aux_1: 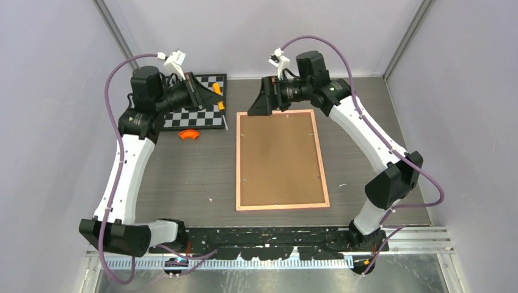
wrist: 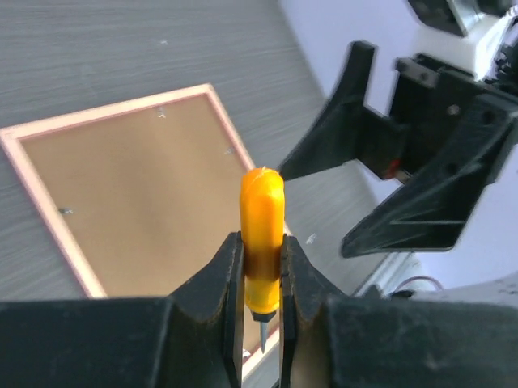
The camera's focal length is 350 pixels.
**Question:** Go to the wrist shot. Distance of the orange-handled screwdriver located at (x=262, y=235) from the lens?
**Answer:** 12.3 centimetres

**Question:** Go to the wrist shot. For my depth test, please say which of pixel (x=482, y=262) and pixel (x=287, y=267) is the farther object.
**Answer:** pixel (x=482, y=262)

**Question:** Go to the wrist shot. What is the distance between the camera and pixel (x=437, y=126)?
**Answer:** 23.1 centimetres

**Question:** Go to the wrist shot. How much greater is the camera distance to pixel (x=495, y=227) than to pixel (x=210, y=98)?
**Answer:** 13.3 centimetres

